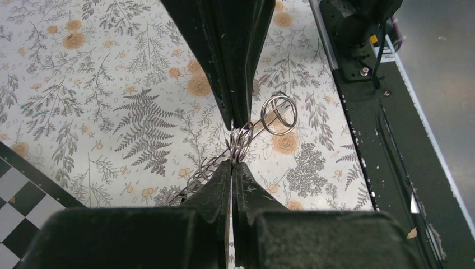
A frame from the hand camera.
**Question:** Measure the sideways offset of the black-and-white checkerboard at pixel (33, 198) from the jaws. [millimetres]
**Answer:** 274 mm left.

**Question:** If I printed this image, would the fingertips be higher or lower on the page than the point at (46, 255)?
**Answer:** The fingertips are higher in the image.

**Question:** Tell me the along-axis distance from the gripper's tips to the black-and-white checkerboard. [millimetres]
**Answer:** Around 61 mm to go.

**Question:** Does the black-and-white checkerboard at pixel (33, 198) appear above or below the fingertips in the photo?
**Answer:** The black-and-white checkerboard at pixel (33, 198) appears below the fingertips in the photo.

